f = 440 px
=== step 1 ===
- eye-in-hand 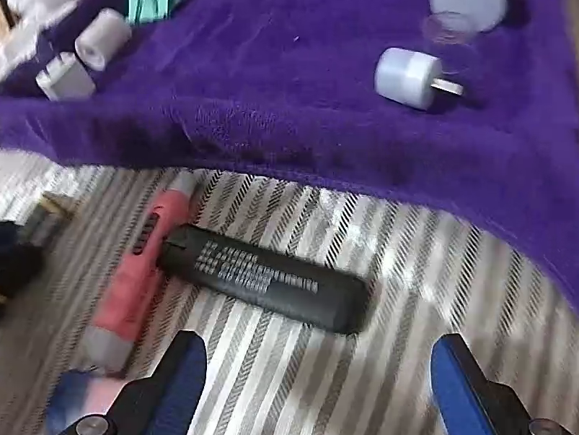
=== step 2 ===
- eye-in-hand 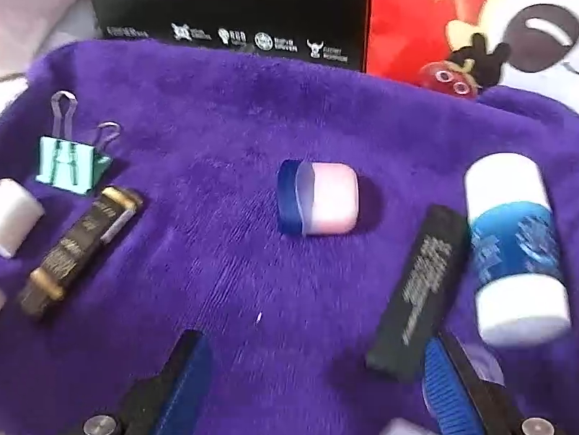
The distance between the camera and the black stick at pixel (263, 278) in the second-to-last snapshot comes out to 15 cm.
